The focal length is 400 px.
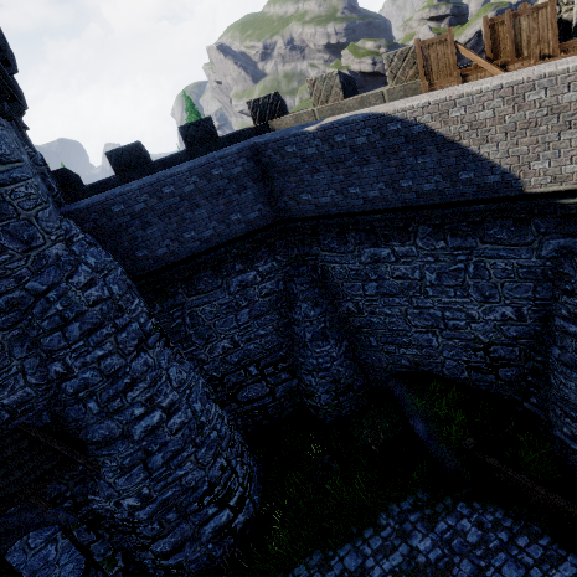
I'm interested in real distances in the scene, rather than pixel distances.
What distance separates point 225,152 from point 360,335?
26.3 ft

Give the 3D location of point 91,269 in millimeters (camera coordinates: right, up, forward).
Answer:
(-4836, 507, 9867)

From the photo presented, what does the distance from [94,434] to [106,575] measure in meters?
5.86

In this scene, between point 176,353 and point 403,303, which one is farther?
point 403,303

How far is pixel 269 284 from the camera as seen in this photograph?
14.2m

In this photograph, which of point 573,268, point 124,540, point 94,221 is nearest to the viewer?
point 573,268

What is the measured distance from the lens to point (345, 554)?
1176cm

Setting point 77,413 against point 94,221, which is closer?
point 77,413

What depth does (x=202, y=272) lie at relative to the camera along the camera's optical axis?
43.8 feet

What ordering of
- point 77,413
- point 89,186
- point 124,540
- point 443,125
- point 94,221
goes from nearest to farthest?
1. point 443,125
2. point 77,413
3. point 94,221
4. point 124,540
5. point 89,186

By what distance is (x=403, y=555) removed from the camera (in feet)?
36.8

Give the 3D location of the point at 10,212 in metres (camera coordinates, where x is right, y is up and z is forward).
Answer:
(-6.14, 1.71, 8.78)

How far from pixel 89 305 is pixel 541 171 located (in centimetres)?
1097

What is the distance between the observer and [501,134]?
330 inches

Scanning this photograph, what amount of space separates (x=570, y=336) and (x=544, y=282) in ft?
4.88

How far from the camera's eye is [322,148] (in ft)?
34.8

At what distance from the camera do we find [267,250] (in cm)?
1358

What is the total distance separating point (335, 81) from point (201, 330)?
10062 mm

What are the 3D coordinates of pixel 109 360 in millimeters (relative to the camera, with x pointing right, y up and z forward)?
(-4470, -1744, 10318)

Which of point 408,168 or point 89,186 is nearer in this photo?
point 408,168

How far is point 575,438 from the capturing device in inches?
435

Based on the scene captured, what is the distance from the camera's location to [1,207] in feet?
28.4

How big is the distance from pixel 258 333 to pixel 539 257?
9.25 meters
